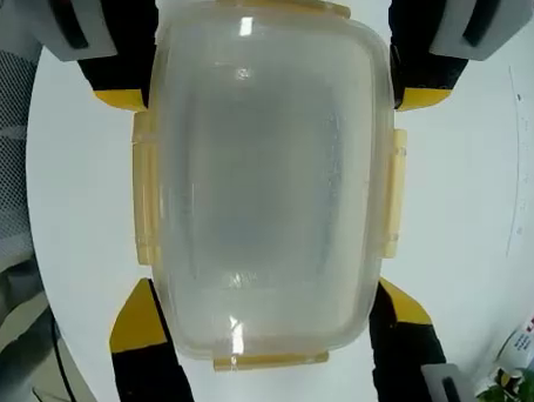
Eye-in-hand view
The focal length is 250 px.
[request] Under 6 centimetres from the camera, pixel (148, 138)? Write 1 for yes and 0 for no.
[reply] 0
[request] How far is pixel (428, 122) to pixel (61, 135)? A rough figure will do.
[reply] 31 centimetres
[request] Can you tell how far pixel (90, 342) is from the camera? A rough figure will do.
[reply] 16 centimetres
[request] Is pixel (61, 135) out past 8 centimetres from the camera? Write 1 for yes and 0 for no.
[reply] 1
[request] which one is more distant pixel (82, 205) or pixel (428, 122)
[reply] Pixel (428, 122)
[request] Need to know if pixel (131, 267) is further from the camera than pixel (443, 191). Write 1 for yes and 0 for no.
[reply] 0
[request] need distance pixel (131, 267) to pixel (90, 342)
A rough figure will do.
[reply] 11 centimetres
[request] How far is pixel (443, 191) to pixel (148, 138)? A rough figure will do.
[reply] 24 centimetres
